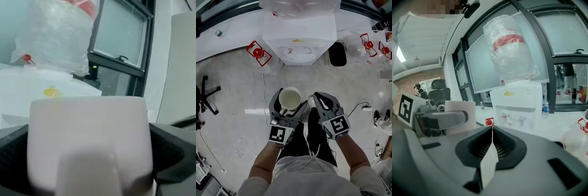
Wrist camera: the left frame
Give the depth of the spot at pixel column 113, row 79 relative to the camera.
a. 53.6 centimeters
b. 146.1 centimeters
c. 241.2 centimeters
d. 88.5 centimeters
b
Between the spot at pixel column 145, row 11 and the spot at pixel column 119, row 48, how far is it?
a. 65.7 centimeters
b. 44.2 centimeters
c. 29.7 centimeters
a
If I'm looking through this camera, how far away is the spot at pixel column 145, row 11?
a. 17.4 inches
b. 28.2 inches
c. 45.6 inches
c
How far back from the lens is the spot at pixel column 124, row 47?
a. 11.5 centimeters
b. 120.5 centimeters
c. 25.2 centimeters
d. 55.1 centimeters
b
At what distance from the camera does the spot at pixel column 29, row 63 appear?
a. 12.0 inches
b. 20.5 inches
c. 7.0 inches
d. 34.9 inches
a
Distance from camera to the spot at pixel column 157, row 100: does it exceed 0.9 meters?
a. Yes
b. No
a
